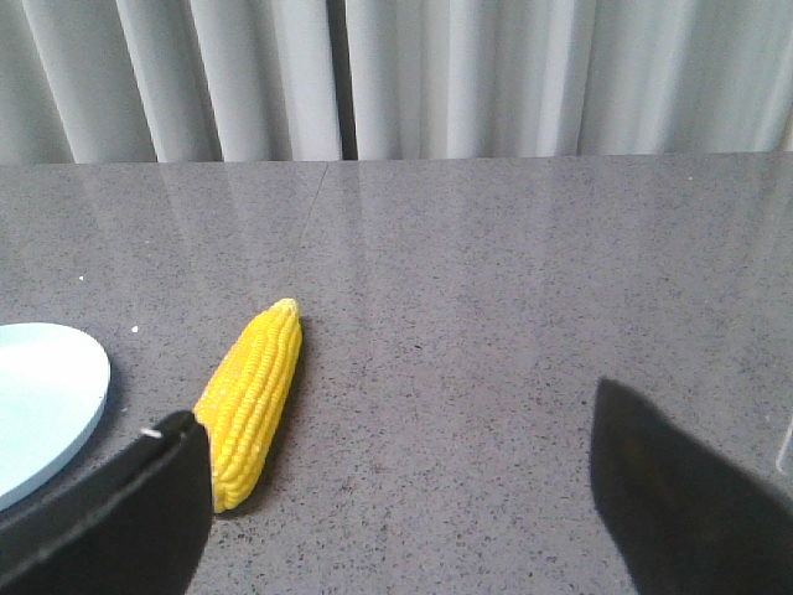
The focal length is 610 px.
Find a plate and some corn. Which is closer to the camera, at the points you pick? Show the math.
Plate: pixel (53, 365), depth ≈ 45.6 cm
Corn: pixel (238, 408), depth ≈ 36.0 cm
Depths: 36.0 < 45.6
Closer to the camera: corn
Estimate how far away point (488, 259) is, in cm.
56.4
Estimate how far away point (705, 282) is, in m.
0.521
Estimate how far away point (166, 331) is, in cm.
49.3
